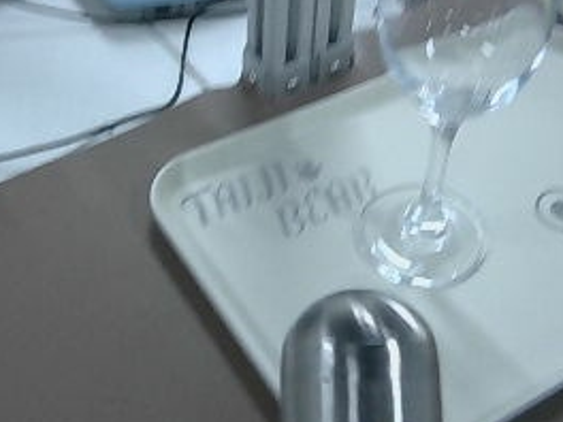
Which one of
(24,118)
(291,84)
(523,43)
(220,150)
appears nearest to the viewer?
(523,43)

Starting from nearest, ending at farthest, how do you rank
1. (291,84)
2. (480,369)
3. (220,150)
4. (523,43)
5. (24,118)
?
(523,43), (480,369), (220,150), (291,84), (24,118)

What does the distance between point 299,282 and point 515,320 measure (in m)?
0.104

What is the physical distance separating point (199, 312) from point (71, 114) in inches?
9.57

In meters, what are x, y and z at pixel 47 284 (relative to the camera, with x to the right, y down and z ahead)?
(-0.112, 0.035, 0.482)

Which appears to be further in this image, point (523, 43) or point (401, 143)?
point (401, 143)

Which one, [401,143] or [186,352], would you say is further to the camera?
[401,143]

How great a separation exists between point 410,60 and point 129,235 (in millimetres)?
174

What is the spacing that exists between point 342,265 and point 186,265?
77 millimetres

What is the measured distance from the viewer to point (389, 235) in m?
0.505

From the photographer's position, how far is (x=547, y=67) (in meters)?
0.597

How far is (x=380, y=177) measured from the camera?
53.0 cm

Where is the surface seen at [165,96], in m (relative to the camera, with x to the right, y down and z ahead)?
(-0.079, -0.077, 0.671)

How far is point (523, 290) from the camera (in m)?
0.483

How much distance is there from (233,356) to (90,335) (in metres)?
0.067

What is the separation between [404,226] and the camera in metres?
0.508

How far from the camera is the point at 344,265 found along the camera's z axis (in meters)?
0.492

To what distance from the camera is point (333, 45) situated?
1.925 feet

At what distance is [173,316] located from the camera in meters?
0.471

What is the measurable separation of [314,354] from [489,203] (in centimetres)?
39.8

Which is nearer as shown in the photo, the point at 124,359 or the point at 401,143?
the point at 124,359

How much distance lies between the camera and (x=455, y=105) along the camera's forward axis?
1.390ft

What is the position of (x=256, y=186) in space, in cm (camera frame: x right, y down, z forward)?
(-1.3, -1.3, 52.5)
